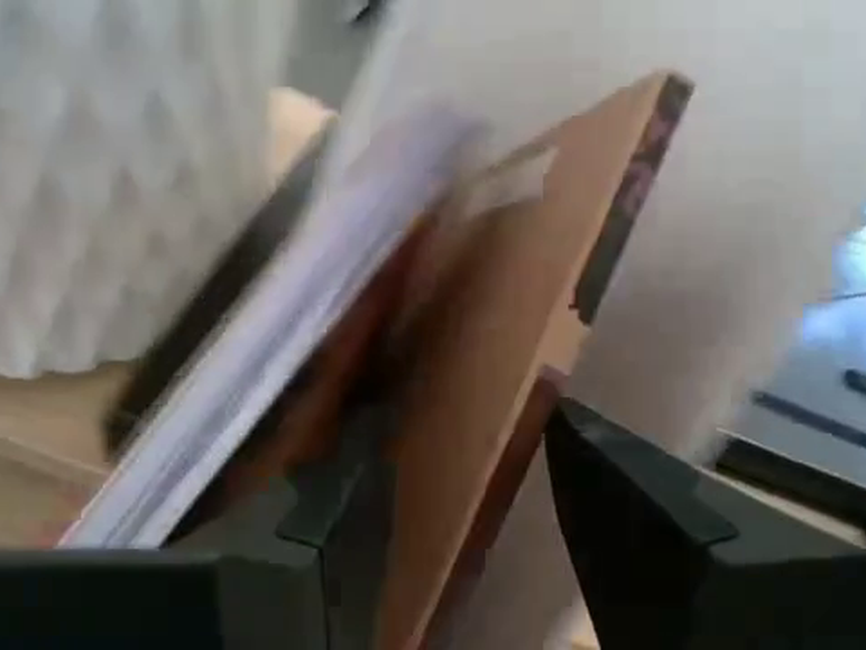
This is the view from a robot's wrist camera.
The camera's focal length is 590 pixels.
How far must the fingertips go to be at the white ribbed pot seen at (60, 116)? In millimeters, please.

88 millimeters

